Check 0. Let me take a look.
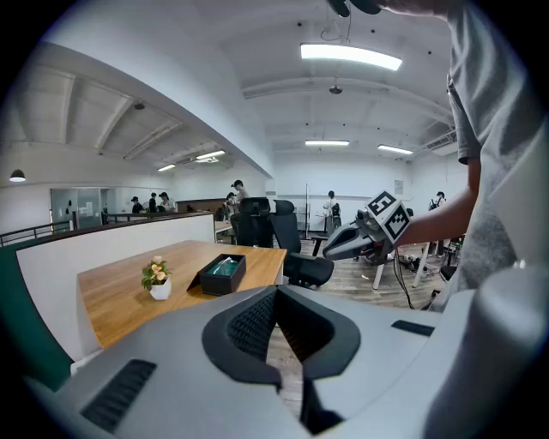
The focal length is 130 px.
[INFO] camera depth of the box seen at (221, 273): 44 centimeters
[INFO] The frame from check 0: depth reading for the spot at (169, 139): 326 centimeters
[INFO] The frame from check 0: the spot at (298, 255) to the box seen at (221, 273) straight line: 79 centimeters
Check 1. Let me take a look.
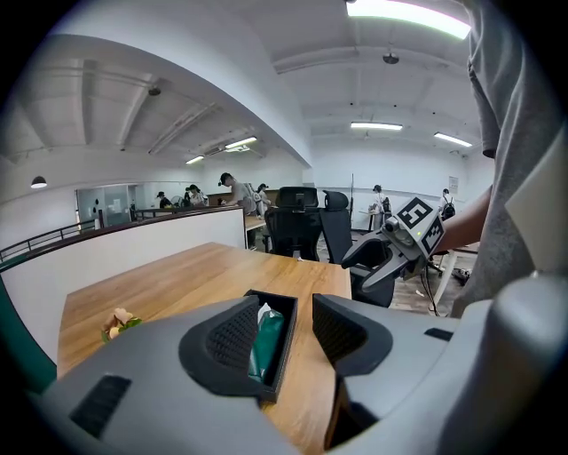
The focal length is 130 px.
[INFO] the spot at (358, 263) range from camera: 27 centimeters
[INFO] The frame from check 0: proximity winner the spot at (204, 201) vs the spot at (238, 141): the spot at (238, 141)
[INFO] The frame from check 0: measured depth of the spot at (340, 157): 421 centimeters
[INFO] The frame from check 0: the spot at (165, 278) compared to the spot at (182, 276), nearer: the spot at (165, 278)
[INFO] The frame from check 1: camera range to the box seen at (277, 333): 23 centimeters
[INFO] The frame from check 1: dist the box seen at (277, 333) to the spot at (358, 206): 442 centimeters
